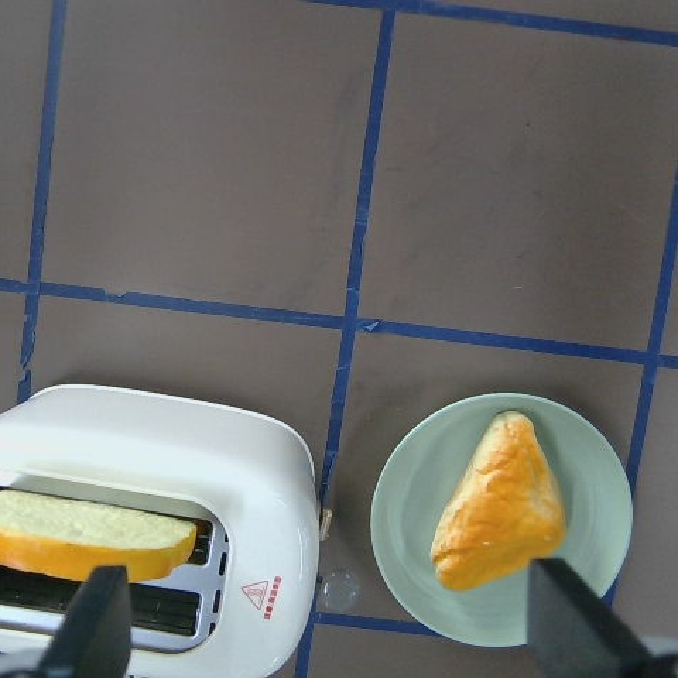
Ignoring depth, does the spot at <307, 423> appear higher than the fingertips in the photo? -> Yes.
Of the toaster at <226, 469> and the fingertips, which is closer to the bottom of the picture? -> The fingertips.
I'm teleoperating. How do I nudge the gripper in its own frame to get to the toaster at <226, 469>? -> Left by 40 millimeters, down by 33 millimeters, forward by 202 millimeters.
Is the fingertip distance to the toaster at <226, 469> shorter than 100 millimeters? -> No.
